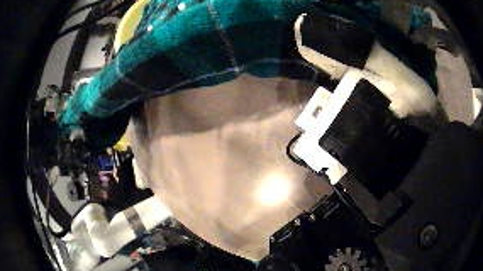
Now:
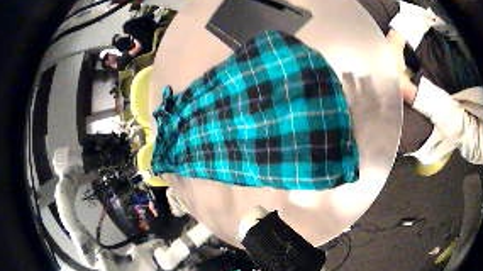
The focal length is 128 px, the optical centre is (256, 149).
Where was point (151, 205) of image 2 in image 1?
[115, 172]
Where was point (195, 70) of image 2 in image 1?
out of view
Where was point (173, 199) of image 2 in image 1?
[139, 168]
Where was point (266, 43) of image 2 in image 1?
out of view
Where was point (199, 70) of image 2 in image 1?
out of view
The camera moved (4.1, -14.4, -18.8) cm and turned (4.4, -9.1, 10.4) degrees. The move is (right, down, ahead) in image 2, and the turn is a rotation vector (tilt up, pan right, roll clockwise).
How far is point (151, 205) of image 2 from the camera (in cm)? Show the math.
Same point in image 1: (115, 172)
Lens distortion: too large to triangulate
Depth ≈ 139.8 cm
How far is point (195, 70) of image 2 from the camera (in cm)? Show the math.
Same point in image 1: out of view, so can't triangulate
Depth ≈ 28.3 cm
